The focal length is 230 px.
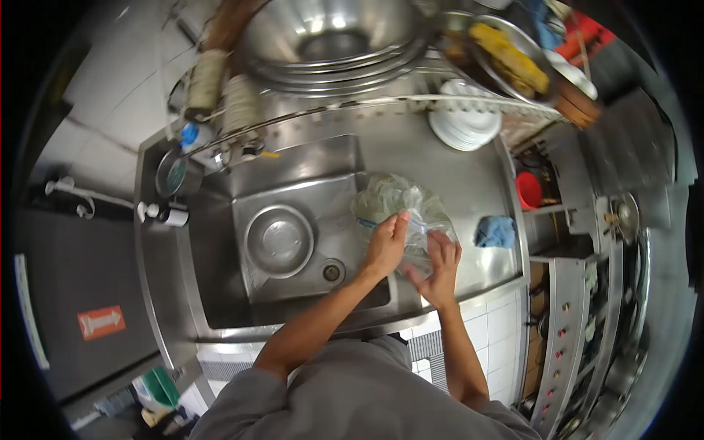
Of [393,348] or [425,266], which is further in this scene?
[393,348]

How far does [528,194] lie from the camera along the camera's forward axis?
1.203 metres

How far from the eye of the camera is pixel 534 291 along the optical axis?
1.247 m

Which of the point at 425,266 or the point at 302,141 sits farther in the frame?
the point at 302,141

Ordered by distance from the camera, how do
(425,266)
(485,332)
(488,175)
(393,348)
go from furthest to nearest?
(485,332) → (488,175) → (393,348) → (425,266)

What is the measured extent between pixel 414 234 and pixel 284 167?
0.707m

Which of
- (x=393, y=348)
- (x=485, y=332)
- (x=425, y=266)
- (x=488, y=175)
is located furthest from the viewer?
(x=485, y=332)

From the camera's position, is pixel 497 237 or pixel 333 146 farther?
pixel 333 146

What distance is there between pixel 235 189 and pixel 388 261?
0.848m

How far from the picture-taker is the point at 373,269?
38.0 cm

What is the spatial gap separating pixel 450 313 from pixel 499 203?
43.5 centimetres

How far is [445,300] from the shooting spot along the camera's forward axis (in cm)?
43.4

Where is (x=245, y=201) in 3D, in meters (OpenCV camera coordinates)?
(-0.504, -0.149, 0.905)

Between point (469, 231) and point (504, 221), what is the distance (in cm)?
12.1

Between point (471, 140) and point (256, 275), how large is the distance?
1.007 m

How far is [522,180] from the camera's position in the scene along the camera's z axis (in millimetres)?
1220

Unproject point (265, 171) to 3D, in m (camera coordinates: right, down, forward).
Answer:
(-0.413, -0.280, 0.910)

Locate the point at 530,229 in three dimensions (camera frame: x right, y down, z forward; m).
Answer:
(1.400, -0.045, 1.457)

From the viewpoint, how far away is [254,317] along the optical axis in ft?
2.983

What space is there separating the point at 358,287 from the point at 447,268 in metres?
0.190

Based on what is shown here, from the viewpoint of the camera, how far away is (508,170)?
60.6 cm

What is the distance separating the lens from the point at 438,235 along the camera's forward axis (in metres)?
0.462

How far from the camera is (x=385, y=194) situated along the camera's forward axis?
1.573ft
